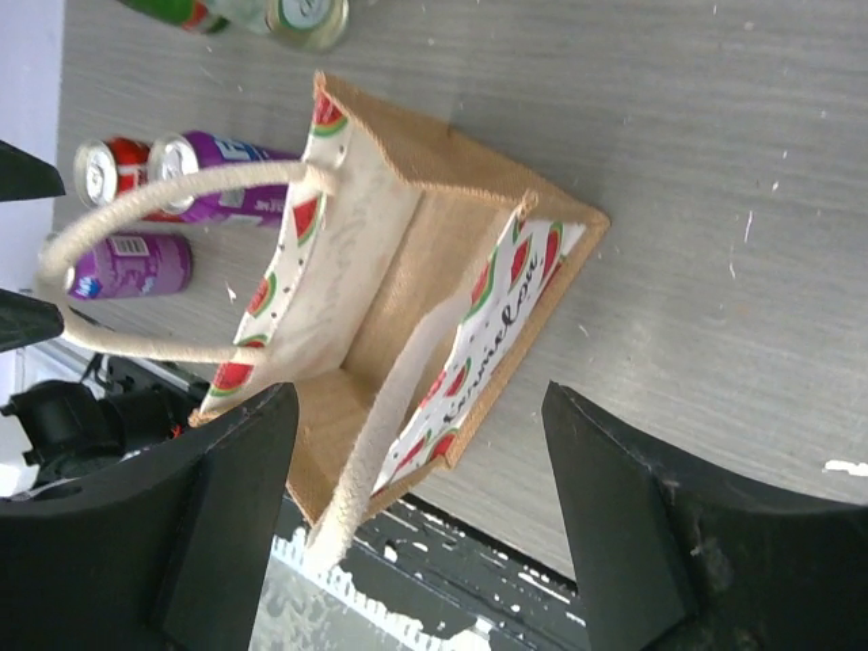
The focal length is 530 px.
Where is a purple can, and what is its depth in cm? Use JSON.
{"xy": [130, 265], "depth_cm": 47.8}
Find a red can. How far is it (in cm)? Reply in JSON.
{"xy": [110, 170], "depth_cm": 39.9}
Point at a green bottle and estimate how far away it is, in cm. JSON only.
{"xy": [200, 23], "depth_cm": 46.2}
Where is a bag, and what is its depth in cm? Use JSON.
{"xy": [426, 258], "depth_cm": 41.0}
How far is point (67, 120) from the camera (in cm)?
61.1
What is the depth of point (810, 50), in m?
0.285
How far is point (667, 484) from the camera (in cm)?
7.7
